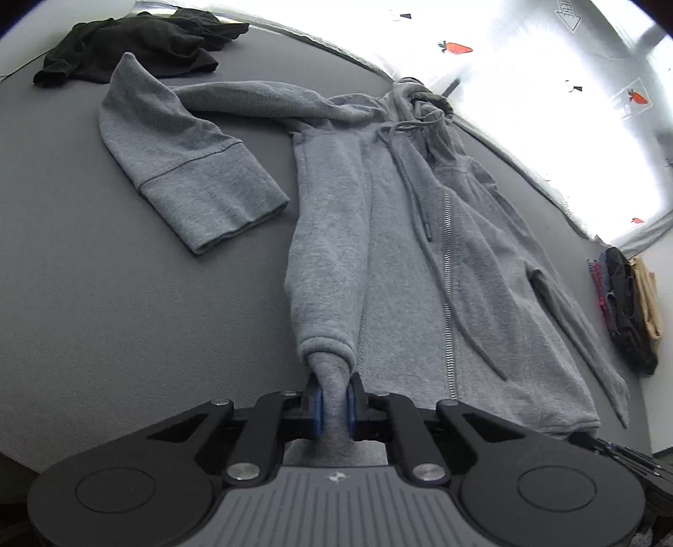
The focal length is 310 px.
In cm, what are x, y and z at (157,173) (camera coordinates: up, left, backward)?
(10.2, 13.6, -19.7)

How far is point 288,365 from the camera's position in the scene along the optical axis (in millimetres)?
183

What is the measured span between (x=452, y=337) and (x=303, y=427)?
17.8 centimetres

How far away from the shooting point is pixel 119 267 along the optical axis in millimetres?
158

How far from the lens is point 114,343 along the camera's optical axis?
0.462 ft

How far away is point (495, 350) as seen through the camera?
254 millimetres

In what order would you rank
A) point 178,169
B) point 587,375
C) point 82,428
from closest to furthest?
point 82,428 < point 178,169 < point 587,375

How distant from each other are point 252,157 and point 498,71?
0.577 metres

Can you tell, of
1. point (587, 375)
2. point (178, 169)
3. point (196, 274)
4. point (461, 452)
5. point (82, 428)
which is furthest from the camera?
point (587, 375)

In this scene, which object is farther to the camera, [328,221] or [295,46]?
[295,46]

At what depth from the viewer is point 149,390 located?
140mm

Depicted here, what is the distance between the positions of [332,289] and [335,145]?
0.193 m

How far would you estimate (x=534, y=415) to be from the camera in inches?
8.71

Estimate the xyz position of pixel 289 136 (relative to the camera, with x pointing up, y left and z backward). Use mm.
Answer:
(171, 46, -283)

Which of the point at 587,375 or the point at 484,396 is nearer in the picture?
the point at 484,396

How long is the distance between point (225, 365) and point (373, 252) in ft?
0.473

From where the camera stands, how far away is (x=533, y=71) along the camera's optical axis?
15.95 inches

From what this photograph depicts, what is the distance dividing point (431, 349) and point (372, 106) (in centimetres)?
35.6

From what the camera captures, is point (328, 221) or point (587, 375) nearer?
point (328, 221)

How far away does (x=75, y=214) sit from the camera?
154 millimetres

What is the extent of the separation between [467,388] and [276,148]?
0.869 ft

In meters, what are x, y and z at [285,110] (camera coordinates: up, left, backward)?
(0.202, 0.050, -0.276)

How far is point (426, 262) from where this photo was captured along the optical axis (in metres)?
0.271
